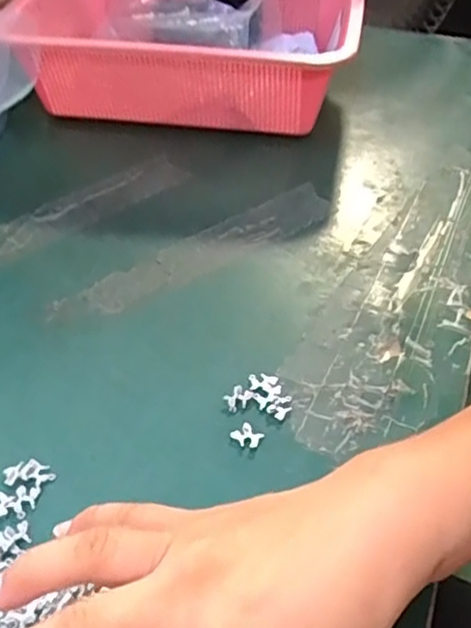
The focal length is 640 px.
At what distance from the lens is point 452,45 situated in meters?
0.693

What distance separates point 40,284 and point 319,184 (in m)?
0.231

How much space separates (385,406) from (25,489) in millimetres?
192

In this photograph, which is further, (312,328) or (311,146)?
(311,146)

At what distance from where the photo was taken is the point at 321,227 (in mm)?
469

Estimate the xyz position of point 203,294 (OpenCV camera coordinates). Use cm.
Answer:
(-2.1, -1.2, 41.3)

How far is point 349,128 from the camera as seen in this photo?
1.924 feet

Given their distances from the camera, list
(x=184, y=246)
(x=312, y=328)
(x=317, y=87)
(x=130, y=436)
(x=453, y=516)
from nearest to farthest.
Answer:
(x=453, y=516) → (x=130, y=436) → (x=312, y=328) → (x=184, y=246) → (x=317, y=87)

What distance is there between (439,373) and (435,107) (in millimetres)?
336

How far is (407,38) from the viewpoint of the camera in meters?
0.724

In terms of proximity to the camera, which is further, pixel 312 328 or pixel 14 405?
pixel 312 328

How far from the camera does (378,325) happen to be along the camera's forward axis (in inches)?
15.49

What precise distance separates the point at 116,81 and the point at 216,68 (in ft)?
0.297

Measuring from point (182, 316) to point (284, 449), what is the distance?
11.4 centimetres

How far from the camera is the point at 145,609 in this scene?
8.07 inches

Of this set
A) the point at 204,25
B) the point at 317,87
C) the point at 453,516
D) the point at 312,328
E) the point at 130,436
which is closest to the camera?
the point at 453,516

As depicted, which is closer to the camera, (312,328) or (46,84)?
(312,328)

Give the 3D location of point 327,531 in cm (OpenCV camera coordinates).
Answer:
(3.1, 7.4, 21.4)

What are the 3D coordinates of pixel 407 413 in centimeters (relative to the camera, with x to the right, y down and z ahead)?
(9.4, 5.5, 34.6)

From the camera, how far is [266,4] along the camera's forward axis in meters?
0.600

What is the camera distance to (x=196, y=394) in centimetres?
35.7

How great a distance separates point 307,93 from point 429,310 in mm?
215

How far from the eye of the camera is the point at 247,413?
13.57 inches
